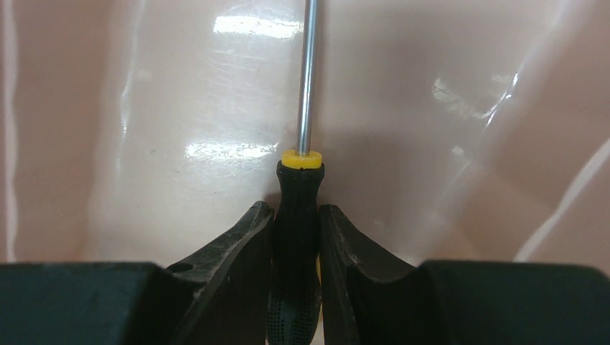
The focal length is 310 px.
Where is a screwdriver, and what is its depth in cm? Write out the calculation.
Pixel: (295, 292)
Edges: (276, 171), (323, 173)
Apparent size = sqrt((323 - 276)^2 + (173 - 171)^2) = 47 px
True size: about 2.0 cm
Depth = focal length * true size / apparent size = 310 * 2.0 / 47 = 13.2 cm
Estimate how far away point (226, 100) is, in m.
0.134
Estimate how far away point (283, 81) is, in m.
0.129
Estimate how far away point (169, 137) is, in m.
0.142
